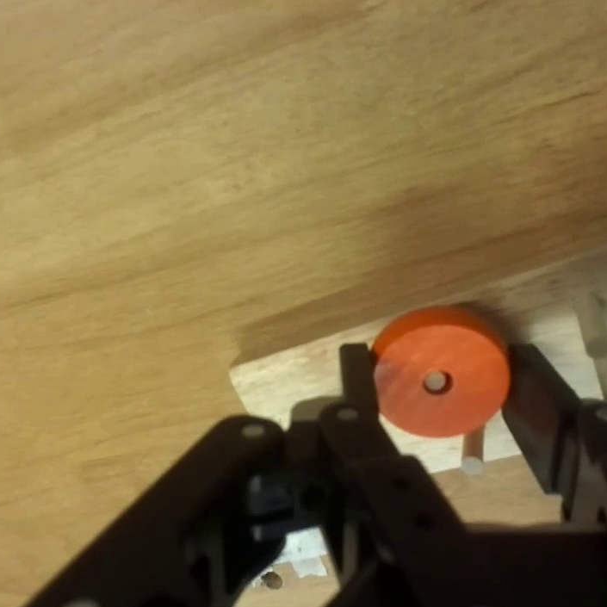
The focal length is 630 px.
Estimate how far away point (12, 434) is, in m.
0.258
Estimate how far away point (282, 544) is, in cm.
12.2
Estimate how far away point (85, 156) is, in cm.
19.8
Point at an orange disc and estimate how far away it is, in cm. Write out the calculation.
Pixel: (442, 368)
Opposite edges: (432, 308), (450, 436)
Size in pixels = √((450 − 432)² + (436 − 308)²) = 129 px
True size ≈ 3.4 cm
Depth = focal length × true size / size in pixels = 630 × 3.4 / 129 = 16.6 cm
